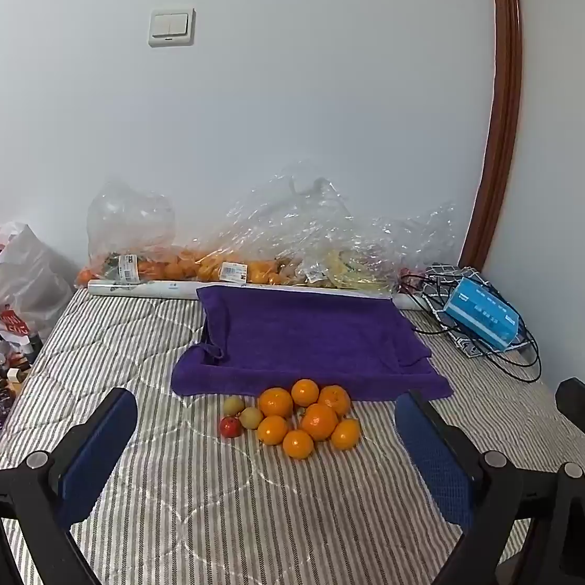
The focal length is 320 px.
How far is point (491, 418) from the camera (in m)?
0.380
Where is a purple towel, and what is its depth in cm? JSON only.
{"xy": [261, 337], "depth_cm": 50.4}
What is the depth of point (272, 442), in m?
0.330
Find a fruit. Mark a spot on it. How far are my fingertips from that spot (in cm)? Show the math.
Where the fingertips would meet: pixel (266, 384), depth ≈ 13.1 cm
Fruit: pixel (319, 420), depth ≈ 33.8 cm
Ahead = object depth − fingertip depth = 33.8 − 13.1 = 20.7 cm
Right of the fingertips ≈ 5.9 cm
Down from the fingertips ≈ 9.9 cm
Distance = √(ahead² + right² + down²) = √(20.7² + 5.9² + 9.9²) = 23.7 cm
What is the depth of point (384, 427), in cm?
37.3
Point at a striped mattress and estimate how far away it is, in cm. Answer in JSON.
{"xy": [200, 524], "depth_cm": 25.0}
